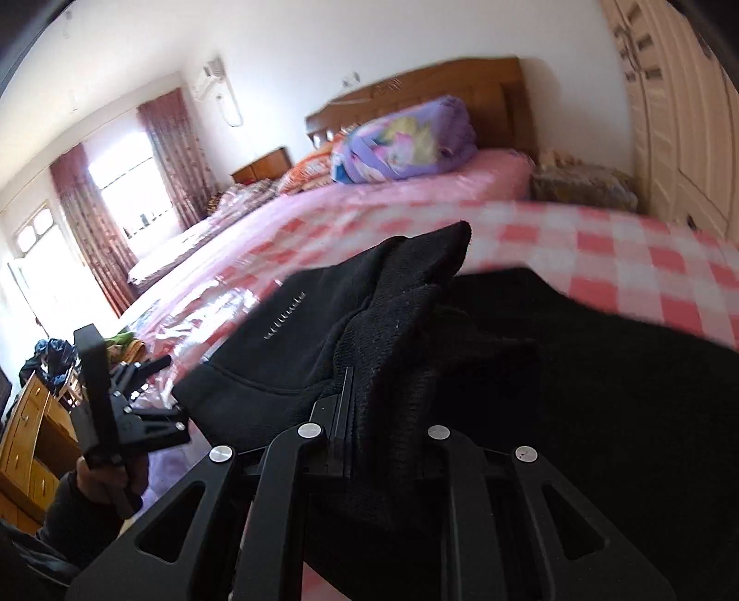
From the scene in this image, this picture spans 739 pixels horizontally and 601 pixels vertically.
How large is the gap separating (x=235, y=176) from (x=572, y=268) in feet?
14.138

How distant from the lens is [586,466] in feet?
0.382

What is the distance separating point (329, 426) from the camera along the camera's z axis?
0.270ft

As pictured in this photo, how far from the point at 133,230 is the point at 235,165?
1.864 metres

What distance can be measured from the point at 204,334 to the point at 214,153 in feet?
14.357

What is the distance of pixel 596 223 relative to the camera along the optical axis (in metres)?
0.318

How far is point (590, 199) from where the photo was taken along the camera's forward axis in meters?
0.962

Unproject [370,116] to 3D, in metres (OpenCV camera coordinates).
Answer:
(-0.010, -1.353, 1.713)

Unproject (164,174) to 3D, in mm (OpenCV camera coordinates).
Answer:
(-3132, -1986, 3104)

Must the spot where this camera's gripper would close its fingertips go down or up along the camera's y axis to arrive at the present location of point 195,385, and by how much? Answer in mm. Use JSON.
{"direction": "down", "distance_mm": 39}

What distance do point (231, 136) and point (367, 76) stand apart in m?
2.382

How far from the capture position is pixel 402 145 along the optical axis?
1.127 meters

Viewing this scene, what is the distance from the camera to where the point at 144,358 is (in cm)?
67.7

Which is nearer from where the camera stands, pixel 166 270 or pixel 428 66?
pixel 428 66

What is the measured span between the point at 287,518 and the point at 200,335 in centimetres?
49.8

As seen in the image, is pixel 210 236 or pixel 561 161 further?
pixel 210 236

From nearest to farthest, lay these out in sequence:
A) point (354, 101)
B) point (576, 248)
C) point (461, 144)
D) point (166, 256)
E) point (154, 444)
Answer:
point (154, 444)
point (576, 248)
point (461, 144)
point (354, 101)
point (166, 256)

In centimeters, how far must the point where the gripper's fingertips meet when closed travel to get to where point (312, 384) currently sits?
5.6

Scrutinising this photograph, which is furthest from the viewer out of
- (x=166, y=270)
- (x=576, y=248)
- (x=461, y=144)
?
(x=166, y=270)

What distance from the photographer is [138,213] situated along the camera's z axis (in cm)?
302.9

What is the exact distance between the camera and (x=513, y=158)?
112.7cm

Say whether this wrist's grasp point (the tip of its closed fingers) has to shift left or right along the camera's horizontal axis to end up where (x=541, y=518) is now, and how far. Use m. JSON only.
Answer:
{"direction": "right", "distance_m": 0.035}

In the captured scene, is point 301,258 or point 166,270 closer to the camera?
point 301,258

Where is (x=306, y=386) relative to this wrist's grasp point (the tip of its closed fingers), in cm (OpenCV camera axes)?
(-4.2, 1.5, 4.2)

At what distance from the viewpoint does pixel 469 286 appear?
10.47 inches

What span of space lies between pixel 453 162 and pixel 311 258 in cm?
94.4

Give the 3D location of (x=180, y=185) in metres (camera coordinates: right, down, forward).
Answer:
(-2.939, -1.849, 3.376)
